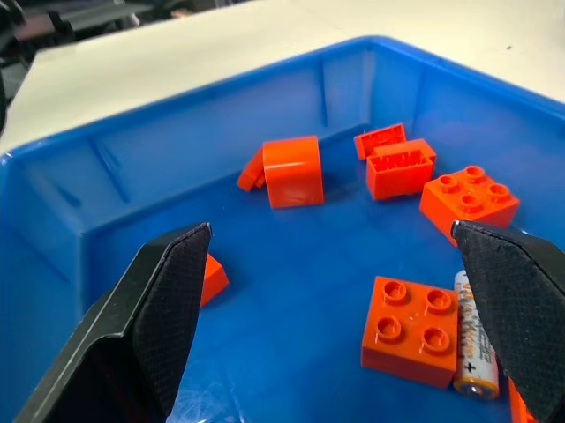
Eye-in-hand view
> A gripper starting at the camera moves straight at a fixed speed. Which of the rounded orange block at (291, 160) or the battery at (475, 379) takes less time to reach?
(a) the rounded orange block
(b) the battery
b
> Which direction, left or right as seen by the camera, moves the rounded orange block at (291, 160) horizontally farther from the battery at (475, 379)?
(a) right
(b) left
b
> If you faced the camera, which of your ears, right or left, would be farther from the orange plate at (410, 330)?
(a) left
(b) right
b
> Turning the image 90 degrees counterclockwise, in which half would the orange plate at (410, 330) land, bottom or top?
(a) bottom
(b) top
b
